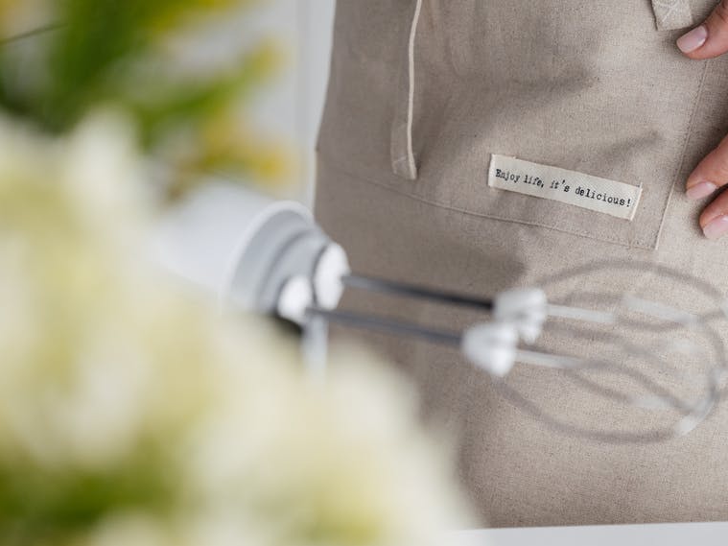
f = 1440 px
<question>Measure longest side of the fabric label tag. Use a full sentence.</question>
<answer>Taking its longest dimension, the fabric label tag measures about 0.066 metres.</answer>
